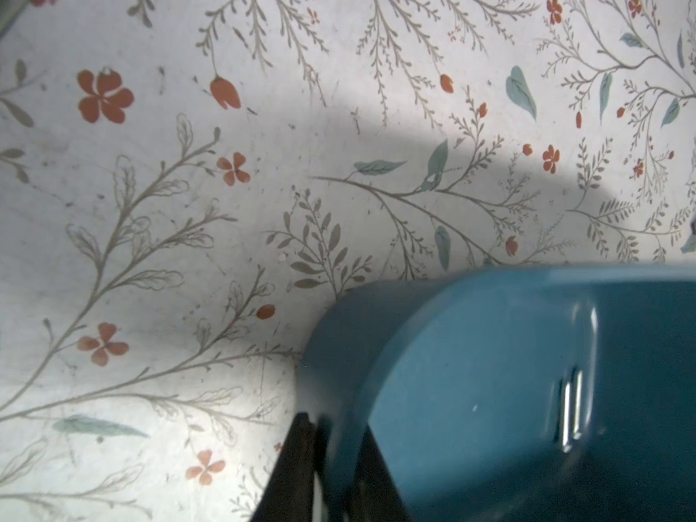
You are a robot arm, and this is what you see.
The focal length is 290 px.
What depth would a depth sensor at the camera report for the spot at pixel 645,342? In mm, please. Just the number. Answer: 199
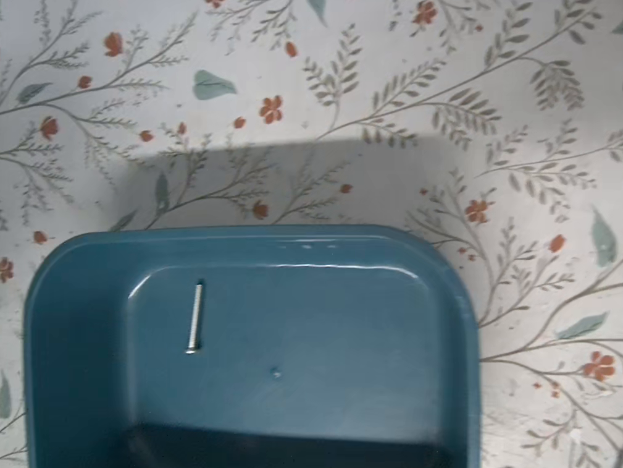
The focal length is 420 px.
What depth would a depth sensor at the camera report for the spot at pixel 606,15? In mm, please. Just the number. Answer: 225
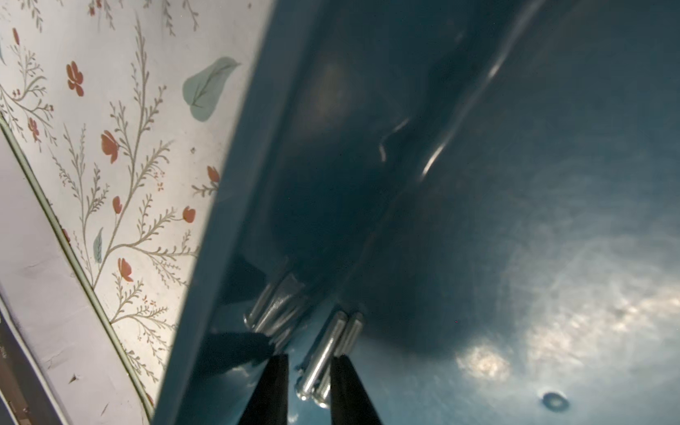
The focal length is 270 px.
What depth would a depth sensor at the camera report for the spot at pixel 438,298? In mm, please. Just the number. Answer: 97
